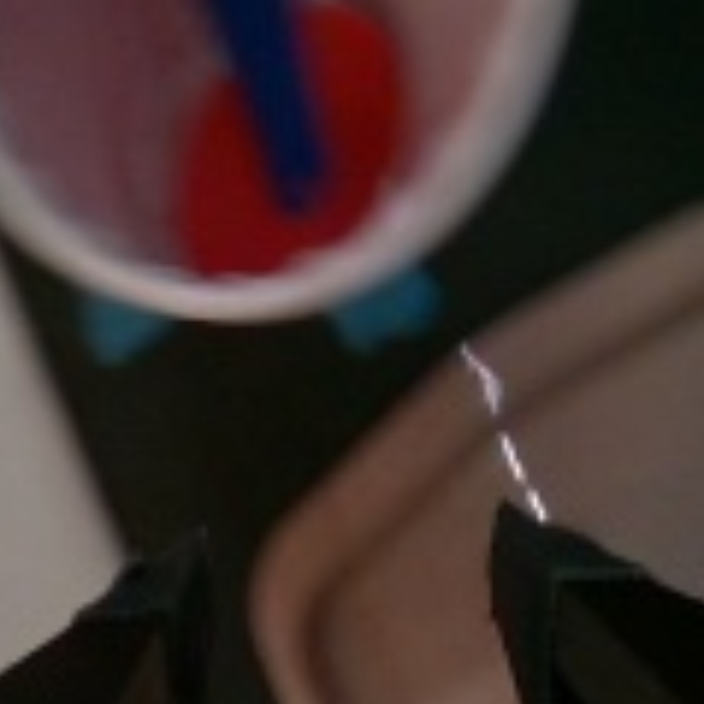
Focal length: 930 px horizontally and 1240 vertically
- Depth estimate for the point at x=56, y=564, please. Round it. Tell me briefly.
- Roughly 9 inches.
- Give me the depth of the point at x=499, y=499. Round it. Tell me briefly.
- 9 inches or so.
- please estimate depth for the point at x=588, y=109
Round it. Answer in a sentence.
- It's about 9 inches away.
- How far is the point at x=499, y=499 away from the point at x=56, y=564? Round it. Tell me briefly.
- Roughly 4 inches in a straight line.
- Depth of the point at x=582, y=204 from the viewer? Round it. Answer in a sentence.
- I'd say 9 inches.
